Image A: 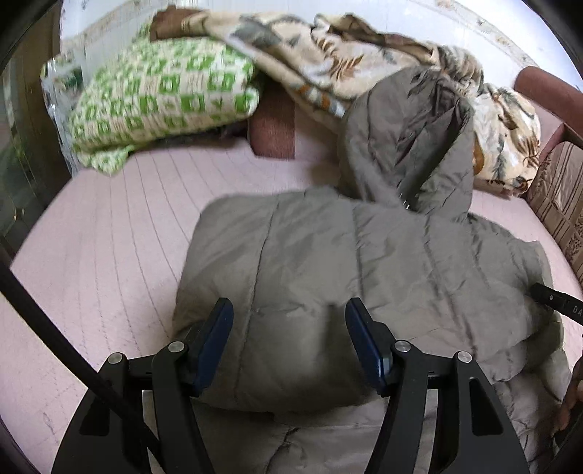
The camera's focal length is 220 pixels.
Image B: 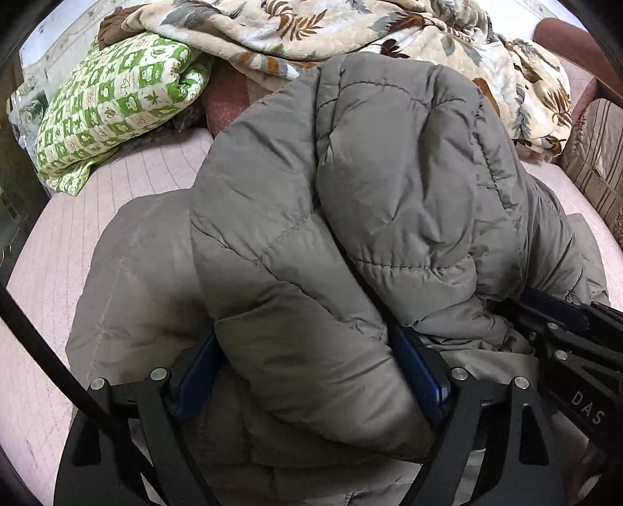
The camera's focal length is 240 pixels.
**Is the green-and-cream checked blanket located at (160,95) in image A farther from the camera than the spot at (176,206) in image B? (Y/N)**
Y

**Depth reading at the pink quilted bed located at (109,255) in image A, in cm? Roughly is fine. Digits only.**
23

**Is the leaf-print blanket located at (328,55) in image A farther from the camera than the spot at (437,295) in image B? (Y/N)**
Y

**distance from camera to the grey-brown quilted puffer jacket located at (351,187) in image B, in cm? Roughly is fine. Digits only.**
9

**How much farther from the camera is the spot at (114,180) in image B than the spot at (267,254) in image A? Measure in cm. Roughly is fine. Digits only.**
14

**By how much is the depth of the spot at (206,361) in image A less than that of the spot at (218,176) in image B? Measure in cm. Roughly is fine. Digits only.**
3

